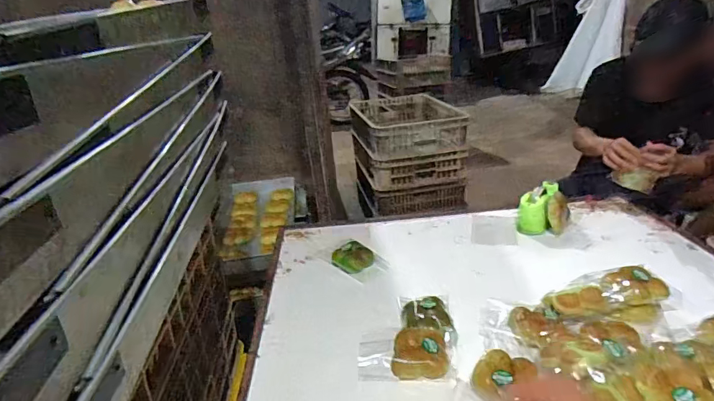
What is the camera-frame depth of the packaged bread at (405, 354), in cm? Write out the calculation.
Edge pixels: (357, 352), (453, 352)
Real span parallel to the image plane ≈ 19.9 cm
Span in pixels = 453 - 357 = 96 px
Focal length ≈ 440 px
Depth = focal length * real span / span in pixels = 440 * 19.9 / 96 = 91.2 cm
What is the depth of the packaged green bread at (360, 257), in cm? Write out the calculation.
Edge pixels: (330, 259), (381, 259)
Real span parallel to the image plane ≈ 14.7 cm
Span in pixels = 381 - 330 = 51 px
Depth = focal length * real span / span in pixels = 440 * 14.7 / 51 = 126.8 cm
